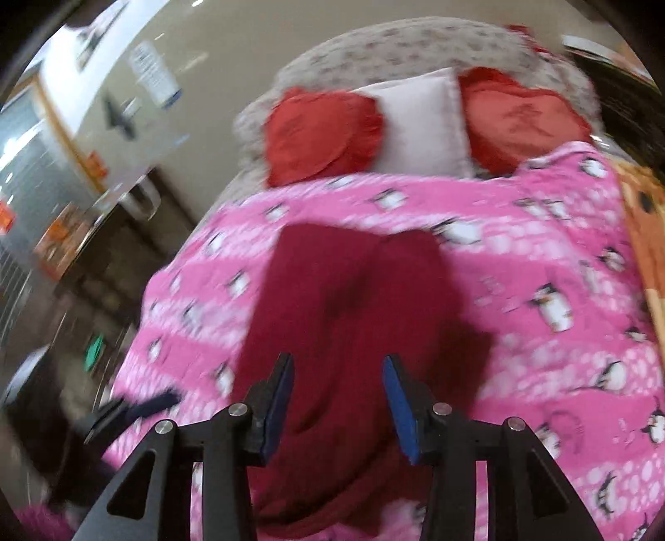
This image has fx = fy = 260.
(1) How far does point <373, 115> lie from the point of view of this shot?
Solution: 19.6 in.
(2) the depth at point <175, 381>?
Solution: 13.2 in.
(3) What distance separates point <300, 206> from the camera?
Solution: 15.8 in.
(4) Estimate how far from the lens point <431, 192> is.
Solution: 11.7 in.
